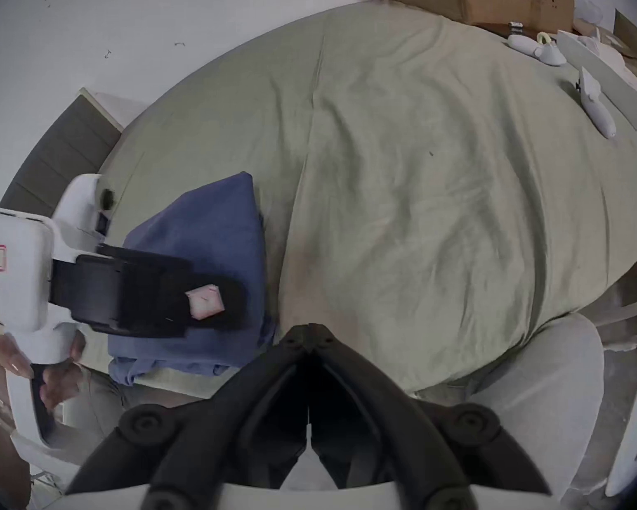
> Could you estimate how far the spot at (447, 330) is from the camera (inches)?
~5.7 in
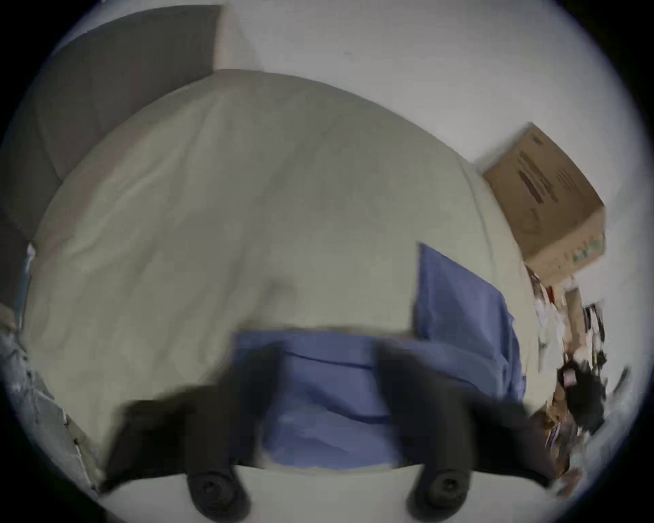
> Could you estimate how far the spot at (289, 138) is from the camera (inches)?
~12.2 in
